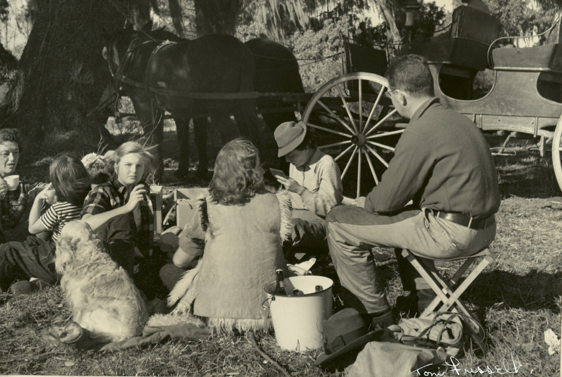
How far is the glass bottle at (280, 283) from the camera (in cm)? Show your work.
Edge pixels: (277, 269), (281, 295)
Real span ≈ 16.0 cm
Span in pixels = √((281 - 277)² + (295 - 269)²) = 26 px
Focal length ≈ 500 px
Depth = focal length · real span / span in pixels = 500 · 16.0 / 26 = 307.7 cm
